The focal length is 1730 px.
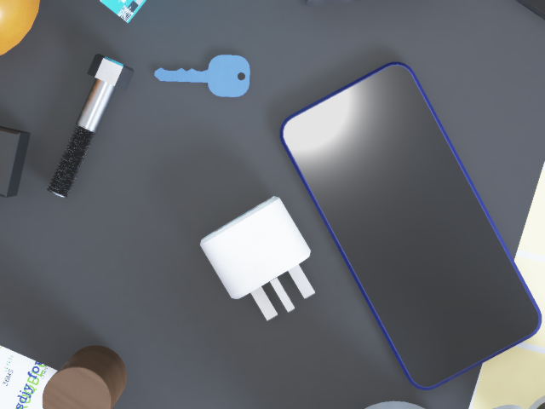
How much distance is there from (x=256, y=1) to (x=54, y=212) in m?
0.150

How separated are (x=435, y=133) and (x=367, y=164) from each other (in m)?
0.038

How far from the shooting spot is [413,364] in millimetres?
878

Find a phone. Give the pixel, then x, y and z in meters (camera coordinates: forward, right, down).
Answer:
(410, 226), at (0.876, 0.070, 0.011)

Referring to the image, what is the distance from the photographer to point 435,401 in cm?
88.7

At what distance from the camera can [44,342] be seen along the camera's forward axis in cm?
88.7

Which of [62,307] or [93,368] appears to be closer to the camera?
[93,368]

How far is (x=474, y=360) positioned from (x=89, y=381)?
20.3cm

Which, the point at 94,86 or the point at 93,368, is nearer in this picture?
the point at 93,368

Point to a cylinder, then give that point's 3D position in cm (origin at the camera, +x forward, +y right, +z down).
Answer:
[87,381], at (80.1, -8.6, 8.2)

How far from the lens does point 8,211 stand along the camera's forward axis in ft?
2.902

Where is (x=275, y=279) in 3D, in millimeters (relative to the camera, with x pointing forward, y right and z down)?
(858, 1, 37)

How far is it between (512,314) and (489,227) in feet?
0.151

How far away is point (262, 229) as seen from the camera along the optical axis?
0.852m

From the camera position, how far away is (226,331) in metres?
0.886

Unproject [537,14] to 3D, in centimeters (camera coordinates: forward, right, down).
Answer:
(87.4, 13.4, -9.6)

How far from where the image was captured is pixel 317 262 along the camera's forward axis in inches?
34.84

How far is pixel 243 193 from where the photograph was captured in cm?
88.4
